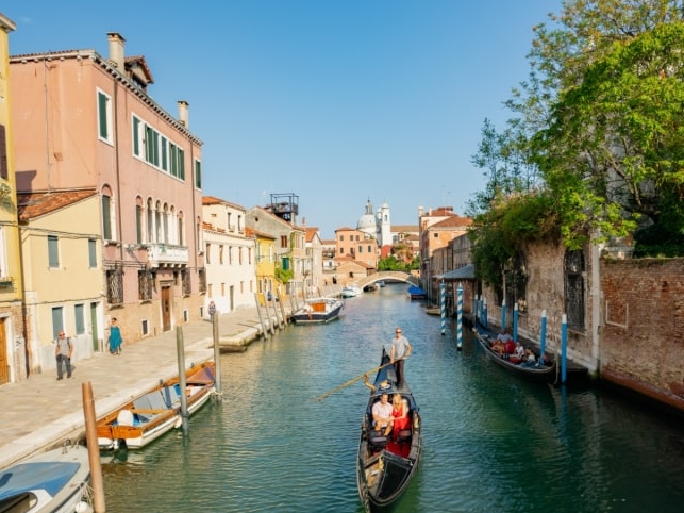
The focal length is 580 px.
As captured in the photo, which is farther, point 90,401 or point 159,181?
point 159,181

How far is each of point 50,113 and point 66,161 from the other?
1.52m

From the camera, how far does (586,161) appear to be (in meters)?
16.0

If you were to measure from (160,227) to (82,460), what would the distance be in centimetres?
1655

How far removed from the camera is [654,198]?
15286mm

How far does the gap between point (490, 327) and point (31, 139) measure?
68.9 feet

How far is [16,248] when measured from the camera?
14.6 meters

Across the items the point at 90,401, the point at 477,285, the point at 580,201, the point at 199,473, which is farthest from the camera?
the point at 477,285

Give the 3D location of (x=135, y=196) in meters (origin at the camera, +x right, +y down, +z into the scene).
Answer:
(-7.39, -2.10, 21.88)

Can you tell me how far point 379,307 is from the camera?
4753 cm

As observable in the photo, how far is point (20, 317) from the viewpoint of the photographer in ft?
48.1

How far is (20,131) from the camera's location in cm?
1939

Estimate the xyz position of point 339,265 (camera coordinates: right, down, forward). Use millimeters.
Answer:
(-129, 1337, 76950)

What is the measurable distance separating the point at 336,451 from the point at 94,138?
13.1 m

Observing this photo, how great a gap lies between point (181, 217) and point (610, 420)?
66.7 feet

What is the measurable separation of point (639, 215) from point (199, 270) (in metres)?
20.6

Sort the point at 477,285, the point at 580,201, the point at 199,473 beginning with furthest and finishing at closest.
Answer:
the point at 477,285, the point at 580,201, the point at 199,473

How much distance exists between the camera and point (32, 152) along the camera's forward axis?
19.2 m

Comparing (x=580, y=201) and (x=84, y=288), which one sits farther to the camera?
(x=84, y=288)

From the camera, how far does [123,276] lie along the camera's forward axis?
67.0 feet

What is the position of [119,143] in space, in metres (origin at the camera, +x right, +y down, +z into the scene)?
(-7.43, -3.75, 20.61)

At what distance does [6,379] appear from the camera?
14.1 metres

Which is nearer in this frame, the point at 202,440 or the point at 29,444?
the point at 29,444
